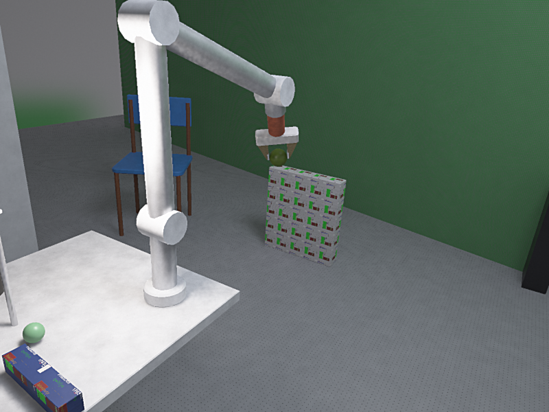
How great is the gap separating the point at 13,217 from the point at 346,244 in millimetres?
1931

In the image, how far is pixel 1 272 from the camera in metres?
0.823

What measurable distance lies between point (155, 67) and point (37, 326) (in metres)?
0.556

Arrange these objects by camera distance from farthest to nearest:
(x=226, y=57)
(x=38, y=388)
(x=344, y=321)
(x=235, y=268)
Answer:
1. (x=235, y=268)
2. (x=344, y=321)
3. (x=226, y=57)
4. (x=38, y=388)

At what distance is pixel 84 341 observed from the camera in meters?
0.842

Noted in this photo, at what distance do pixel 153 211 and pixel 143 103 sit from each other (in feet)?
0.749

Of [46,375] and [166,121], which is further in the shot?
[166,121]

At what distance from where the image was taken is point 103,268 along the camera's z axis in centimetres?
110.1

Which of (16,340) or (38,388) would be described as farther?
(16,340)

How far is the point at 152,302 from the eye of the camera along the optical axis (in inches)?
37.68

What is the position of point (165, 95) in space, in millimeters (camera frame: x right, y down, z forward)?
(-212, -216, 811)

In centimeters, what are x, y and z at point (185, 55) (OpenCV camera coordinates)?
(-17.9, -30.4, 83.9)

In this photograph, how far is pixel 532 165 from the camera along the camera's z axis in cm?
242.1

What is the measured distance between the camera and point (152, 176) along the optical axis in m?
0.859

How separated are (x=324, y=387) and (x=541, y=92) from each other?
1.980 metres

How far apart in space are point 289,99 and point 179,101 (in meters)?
1.867

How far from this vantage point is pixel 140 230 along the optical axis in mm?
926

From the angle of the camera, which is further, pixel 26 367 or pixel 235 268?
pixel 235 268

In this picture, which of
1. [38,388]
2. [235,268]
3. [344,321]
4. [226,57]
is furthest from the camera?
[235,268]

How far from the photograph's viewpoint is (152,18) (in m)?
0.726

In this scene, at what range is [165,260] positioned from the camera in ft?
3.073

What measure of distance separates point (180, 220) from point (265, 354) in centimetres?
106.2

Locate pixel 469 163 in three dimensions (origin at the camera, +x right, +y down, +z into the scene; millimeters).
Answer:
(1249, -271, 2668)
